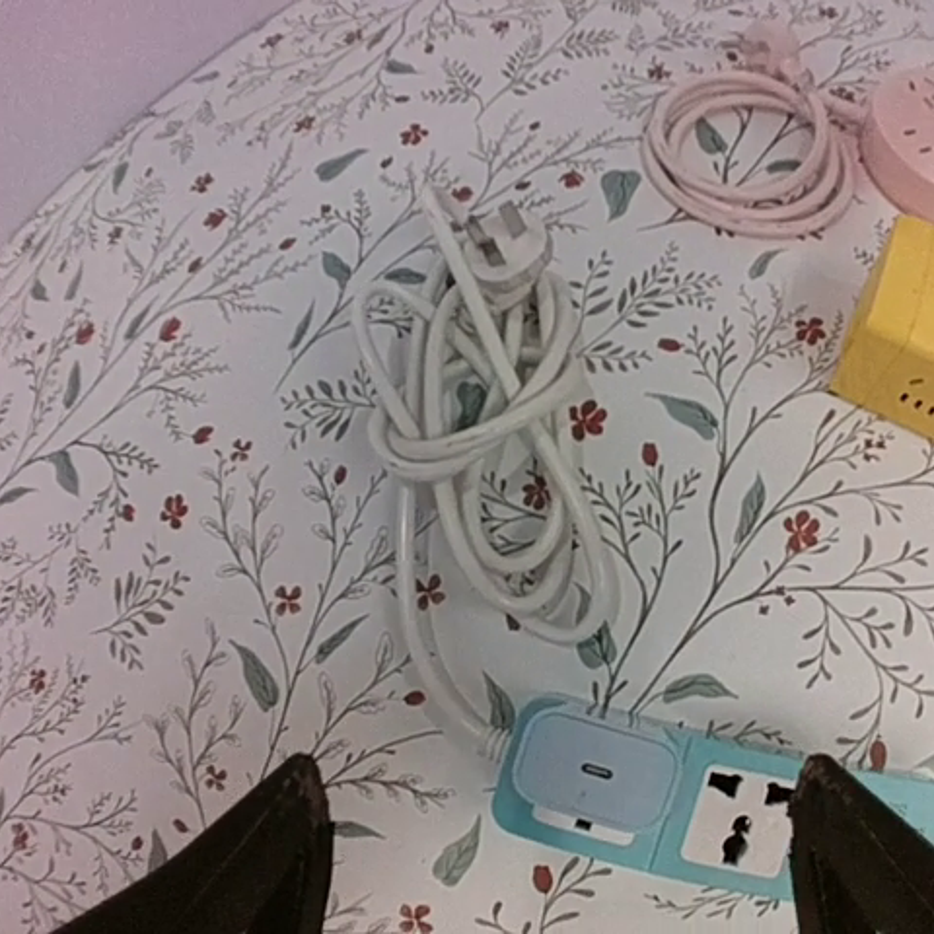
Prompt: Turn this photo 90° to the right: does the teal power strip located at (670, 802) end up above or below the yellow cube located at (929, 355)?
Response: above

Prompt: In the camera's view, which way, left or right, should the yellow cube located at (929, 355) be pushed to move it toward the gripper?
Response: left

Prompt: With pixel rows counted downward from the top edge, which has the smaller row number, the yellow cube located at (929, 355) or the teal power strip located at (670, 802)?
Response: the yellow cube

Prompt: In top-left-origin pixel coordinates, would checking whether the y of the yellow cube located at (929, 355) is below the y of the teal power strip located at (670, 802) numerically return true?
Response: yes

